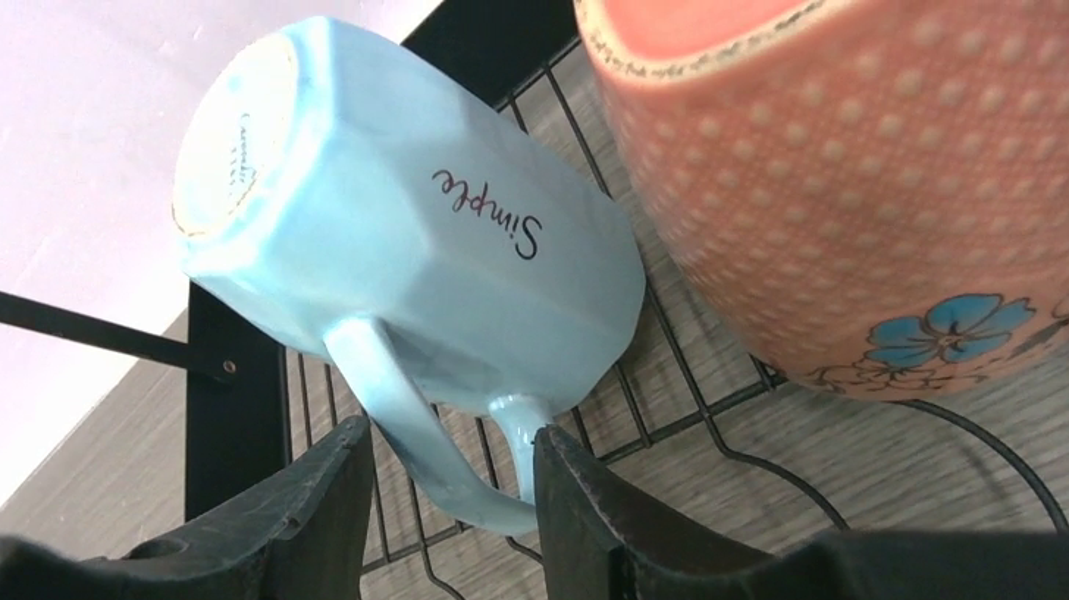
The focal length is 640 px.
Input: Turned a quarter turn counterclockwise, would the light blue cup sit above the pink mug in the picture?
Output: no
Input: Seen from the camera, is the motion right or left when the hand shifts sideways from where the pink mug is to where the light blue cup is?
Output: left
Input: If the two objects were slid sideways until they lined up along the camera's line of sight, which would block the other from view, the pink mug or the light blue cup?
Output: the pink mug
